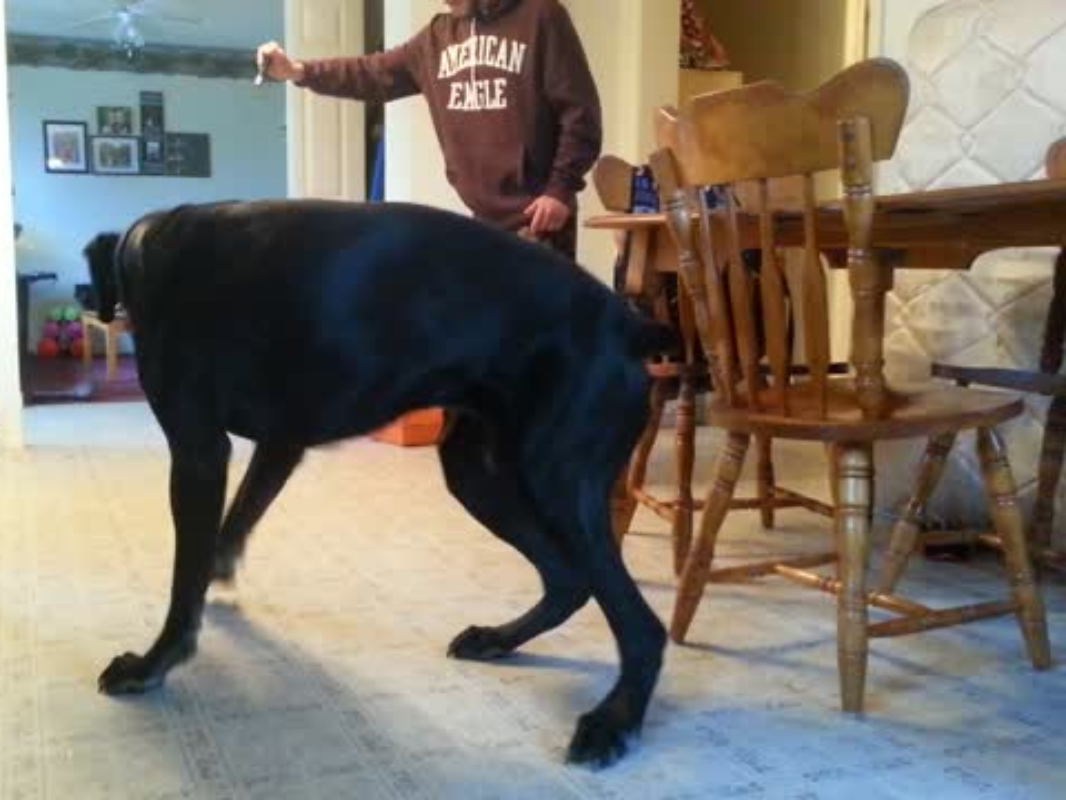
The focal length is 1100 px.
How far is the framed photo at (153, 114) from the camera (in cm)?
882.0
